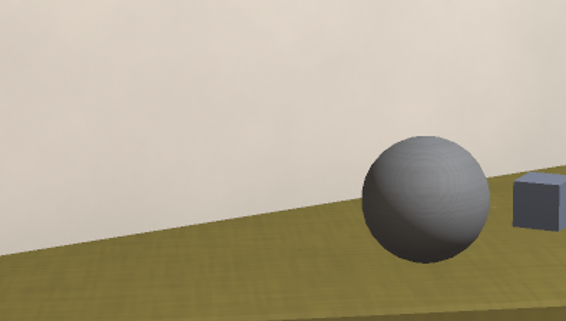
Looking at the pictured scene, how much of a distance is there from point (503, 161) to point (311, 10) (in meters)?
0.160

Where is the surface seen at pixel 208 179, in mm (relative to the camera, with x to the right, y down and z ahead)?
(-38, 10, 624)

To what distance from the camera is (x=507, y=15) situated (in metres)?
0.701

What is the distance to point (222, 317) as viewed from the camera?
47.9cm

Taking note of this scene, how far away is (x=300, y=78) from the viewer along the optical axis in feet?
2.101

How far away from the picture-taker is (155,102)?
602 mm

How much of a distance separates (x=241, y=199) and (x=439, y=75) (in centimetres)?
13.8

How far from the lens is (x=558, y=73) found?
0.726m

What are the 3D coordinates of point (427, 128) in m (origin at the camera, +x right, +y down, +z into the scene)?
(0.081, -0.018, 0.686)

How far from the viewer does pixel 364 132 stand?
0.666m

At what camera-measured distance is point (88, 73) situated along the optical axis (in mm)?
582

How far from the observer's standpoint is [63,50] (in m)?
0.574

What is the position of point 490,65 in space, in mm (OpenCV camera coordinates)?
(119, -54, 701)

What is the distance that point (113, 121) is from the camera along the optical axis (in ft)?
1.945
